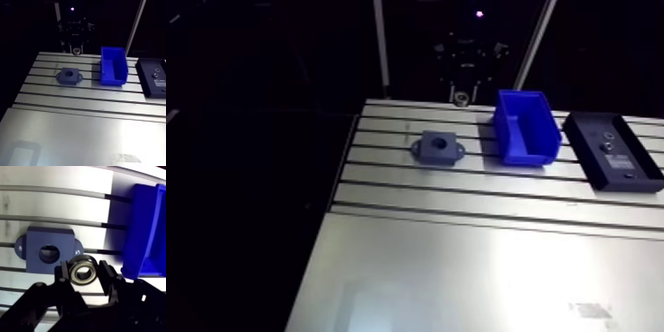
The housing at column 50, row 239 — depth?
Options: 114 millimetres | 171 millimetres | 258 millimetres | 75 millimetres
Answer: 258 millimetres
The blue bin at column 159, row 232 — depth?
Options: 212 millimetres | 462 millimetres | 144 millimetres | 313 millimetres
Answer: 313 millimetres
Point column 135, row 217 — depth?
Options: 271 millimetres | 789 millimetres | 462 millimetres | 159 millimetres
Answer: 271 millimetres
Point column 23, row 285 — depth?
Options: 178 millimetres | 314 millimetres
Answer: 314 millimetres
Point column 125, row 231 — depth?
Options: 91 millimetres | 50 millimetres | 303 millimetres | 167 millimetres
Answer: 303 millimetres
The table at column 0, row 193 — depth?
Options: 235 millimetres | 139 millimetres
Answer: 235 millimetres
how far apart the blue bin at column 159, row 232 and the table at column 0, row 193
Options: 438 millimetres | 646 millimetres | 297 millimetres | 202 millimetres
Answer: 297 millimetres
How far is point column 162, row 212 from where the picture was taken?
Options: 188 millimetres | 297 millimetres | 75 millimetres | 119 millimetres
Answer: 297 millimetres
